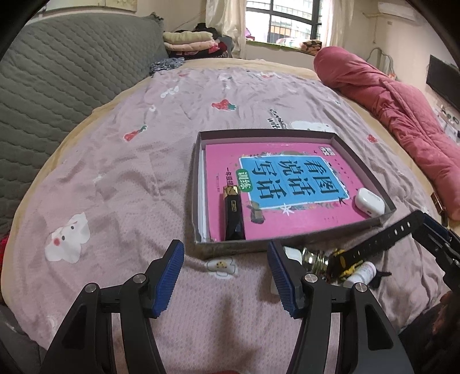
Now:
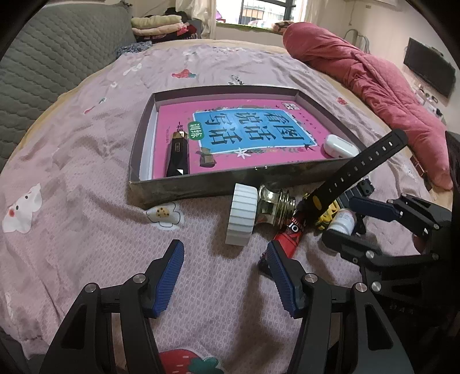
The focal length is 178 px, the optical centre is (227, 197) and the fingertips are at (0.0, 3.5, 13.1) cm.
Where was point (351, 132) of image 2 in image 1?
[379, 183]
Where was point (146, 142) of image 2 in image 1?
[199, 190]
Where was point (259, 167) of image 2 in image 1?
[304, 233]
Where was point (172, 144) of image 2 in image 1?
[228, 200]
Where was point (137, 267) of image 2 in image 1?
[197, 309]
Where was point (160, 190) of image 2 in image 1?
[221, 248]
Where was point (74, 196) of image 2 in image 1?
[130, 239]
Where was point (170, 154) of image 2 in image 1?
[226, 211]
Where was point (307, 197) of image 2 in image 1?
[336, 255]
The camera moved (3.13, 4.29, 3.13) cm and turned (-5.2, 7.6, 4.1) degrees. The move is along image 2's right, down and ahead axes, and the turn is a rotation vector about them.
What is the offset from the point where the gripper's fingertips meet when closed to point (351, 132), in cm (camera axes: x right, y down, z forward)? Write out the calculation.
Same point in image 1: (379, 183)
Lens distortion: too large to triangulate
Estimated depth ≈ 22.1 cm
Right of the camera ≈ 19.9 cm
Down from the camera ≈ -10.4 cm
From the fingertips = (right, down, depth) − fingertips = (19.9, -10.4, 22.1) − (0.0, 3.5, 13.1) = (19.9, -13.9, 9.0) cm
Would the fingertips close on that exact spot? no
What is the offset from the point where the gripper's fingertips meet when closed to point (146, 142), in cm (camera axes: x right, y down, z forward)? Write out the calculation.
Same point in image 1: (199, 190)
Lens distortion: too large to triangulate
Estimated depth ≈ 20.0 cm
Right of the camera ≈ -10.2 cm
Down from the camera ≈ -7.0 cm
From the fingertips = (right, down, depth) − fingertips = (-10.2, -7.0, 20.0) − (0.0, 3.5, 13.1) = (-10.2, -10.5, 6.9) cm
Would the fingertips close on that exact spot? no
